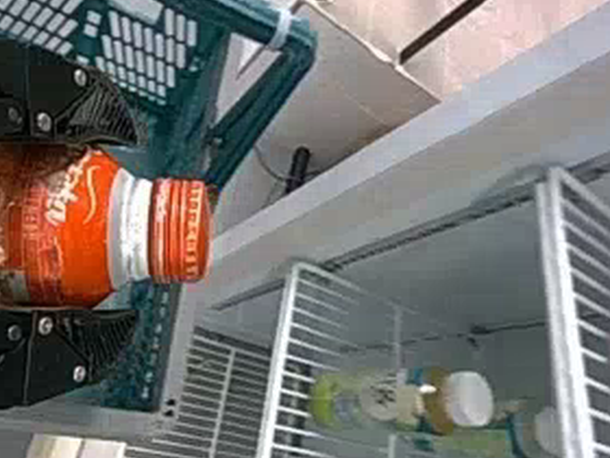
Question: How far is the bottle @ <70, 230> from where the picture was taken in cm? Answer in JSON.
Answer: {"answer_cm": 14.2}

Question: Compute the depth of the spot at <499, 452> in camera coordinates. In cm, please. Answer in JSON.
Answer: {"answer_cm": 45.5}

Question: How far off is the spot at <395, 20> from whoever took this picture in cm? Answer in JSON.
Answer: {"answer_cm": 133.6}

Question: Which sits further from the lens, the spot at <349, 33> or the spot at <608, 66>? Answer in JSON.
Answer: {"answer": "spot at <349, 33>"}

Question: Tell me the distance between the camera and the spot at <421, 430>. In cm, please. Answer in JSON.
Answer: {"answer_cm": 38.7}

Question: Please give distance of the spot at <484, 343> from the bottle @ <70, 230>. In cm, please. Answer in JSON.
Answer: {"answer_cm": 63.6}

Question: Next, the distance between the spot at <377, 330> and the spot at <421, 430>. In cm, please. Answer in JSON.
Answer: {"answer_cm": 30.9}

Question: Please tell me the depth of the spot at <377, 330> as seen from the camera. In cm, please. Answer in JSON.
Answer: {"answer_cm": 69.4}

